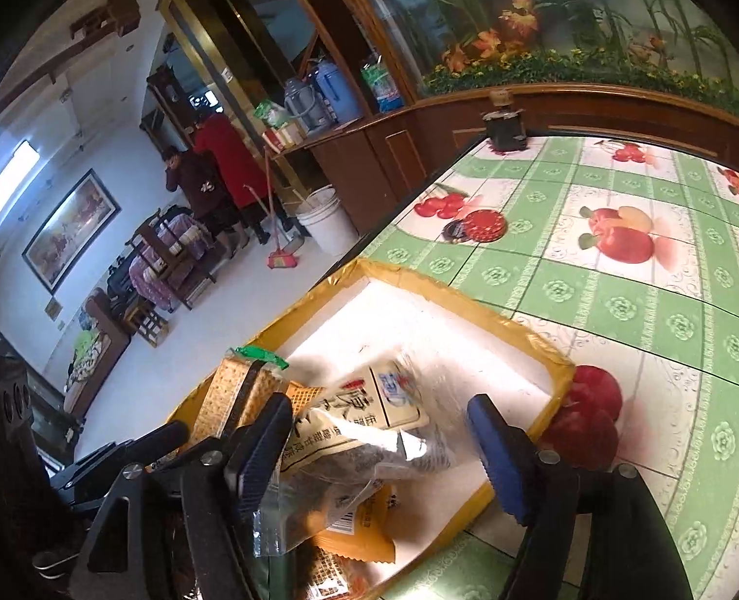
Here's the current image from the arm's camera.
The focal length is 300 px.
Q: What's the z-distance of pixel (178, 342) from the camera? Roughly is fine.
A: 227 centimetres
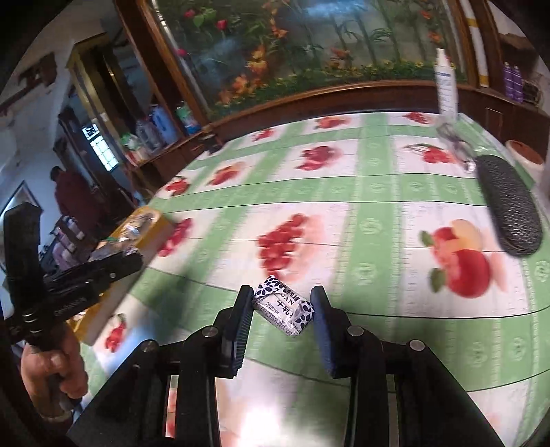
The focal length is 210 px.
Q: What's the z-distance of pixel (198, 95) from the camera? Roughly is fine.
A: 120 centimetres
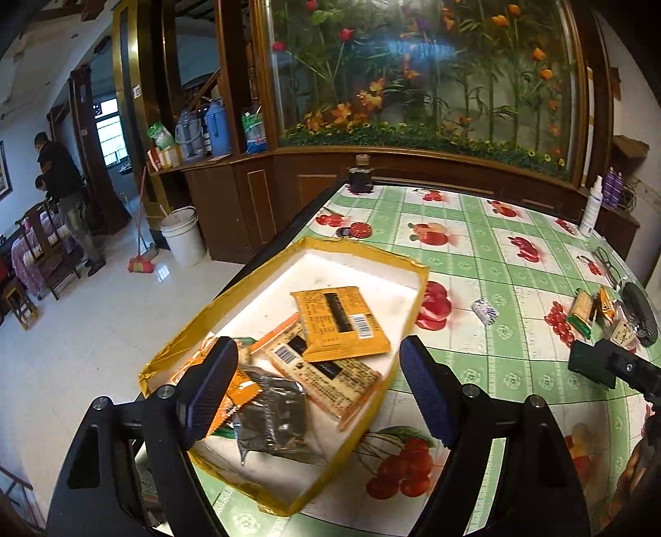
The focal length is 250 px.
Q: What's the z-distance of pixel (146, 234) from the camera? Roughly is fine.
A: 211 centimetres
